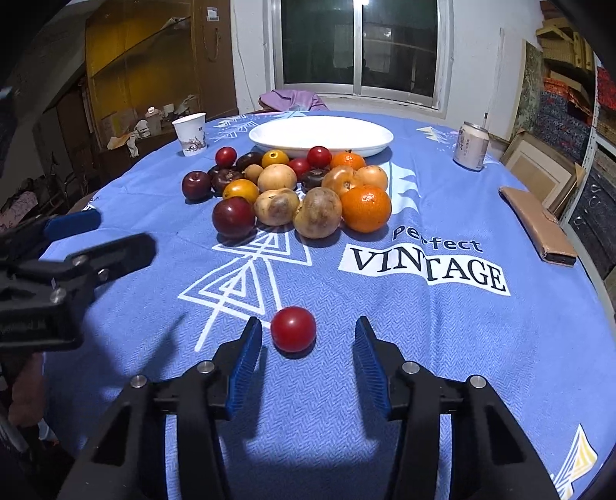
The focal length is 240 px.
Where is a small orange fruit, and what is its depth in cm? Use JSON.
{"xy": [366, 205], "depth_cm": 19.0}
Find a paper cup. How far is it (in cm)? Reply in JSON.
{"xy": [189, 127], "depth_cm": 37.0}
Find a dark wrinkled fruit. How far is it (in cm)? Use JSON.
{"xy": [225, 176], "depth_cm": 27.2}
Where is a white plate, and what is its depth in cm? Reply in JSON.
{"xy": [298, 134], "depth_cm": 43.7}
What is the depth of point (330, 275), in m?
0.177
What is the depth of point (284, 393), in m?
0.116
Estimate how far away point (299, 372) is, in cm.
12.5
